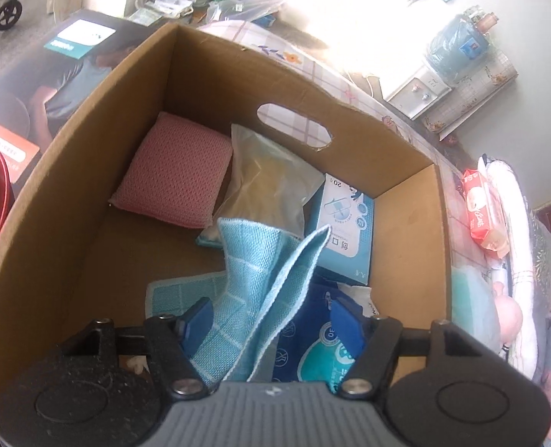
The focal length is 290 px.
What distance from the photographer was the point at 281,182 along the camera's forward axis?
258 mm

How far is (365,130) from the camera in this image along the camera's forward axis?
25.0 cm

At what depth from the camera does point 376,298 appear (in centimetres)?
26.3

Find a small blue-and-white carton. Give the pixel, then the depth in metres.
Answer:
(343, 224), 0.290 metres

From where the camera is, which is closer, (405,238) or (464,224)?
(405,238)

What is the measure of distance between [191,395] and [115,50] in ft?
1.59

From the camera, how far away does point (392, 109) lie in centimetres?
151.6

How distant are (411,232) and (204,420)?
0.26m

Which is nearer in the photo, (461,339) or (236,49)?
(461,339)

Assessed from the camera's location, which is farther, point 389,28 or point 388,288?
point 389,28

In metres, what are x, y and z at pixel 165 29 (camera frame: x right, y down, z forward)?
(-0.083, -0.150, 0.170)

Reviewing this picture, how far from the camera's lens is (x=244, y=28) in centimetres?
42.7

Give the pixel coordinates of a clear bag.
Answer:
[266,182]

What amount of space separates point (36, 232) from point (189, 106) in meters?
0.19

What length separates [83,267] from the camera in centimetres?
18.9

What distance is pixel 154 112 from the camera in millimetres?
235

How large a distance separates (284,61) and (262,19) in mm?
1230

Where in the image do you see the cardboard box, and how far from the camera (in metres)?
[78, 220], 0.156 metres

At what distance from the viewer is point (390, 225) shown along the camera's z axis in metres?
0.29

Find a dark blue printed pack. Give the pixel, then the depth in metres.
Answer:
(308, 343), 0.211 metres

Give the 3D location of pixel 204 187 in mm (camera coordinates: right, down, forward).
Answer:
(-59, -30, 235)

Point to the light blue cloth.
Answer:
(266, 278)
